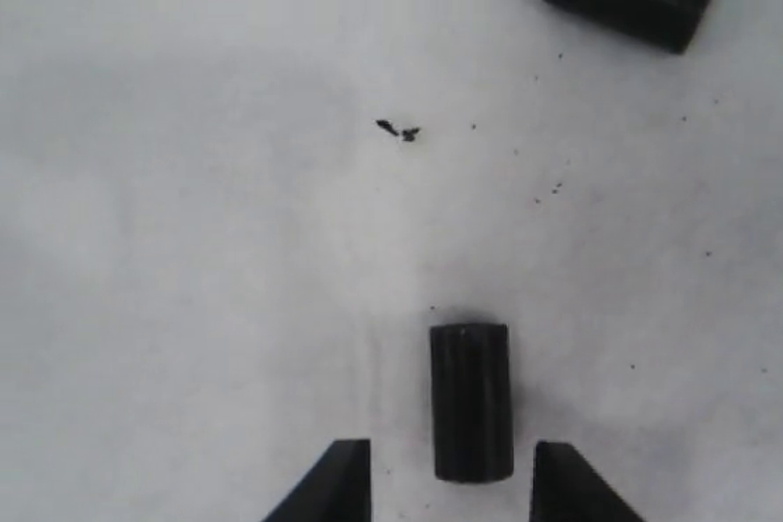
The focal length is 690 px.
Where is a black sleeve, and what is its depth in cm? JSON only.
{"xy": [471, 402], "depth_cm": 14.5}
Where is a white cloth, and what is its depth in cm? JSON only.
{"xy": [211, 251], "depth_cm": 16.8}
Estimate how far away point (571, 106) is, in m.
0.16
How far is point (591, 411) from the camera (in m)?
0.16
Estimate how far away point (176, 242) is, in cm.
16.9
